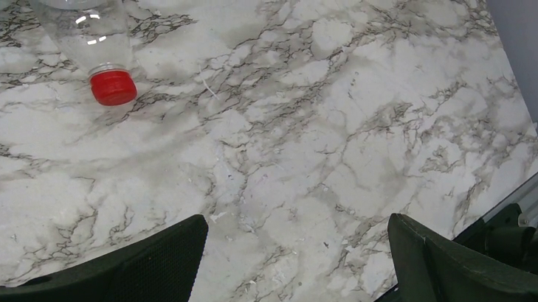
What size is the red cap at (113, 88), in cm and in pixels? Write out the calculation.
Real size ~ 2.8 cm
Endpoints: (109, 70), (118, 104)
Size in pixels = sqrt((118 - 109)**2 + (104 - 70)**2) = 35 px
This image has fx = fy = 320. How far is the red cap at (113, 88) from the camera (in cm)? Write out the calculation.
Distance = focal length * real size / size in pixels = 320 * 2.8 / 35 = 25.6 cm
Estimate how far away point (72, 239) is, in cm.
26.5
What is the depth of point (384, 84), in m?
0.452
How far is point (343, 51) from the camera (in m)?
0.427
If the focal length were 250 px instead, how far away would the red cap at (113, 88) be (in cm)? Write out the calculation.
Distance = focal length * real size / size in pixels = 250 * 2.8 / 35 = 20.0 cm
